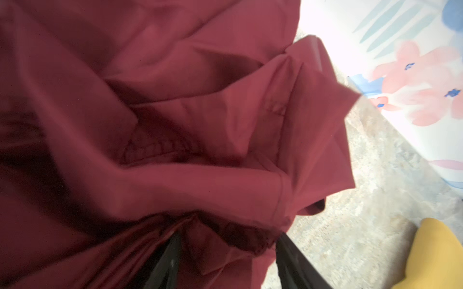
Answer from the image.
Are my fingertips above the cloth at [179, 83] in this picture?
No.
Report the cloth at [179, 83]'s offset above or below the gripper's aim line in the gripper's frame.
7.7 centimetres up relative to the gripper axis.
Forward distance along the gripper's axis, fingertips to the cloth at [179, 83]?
I'd say 3.1 centimetres.
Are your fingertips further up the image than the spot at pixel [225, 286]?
Yes.
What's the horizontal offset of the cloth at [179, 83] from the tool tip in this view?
2.5 centimetres to the left.
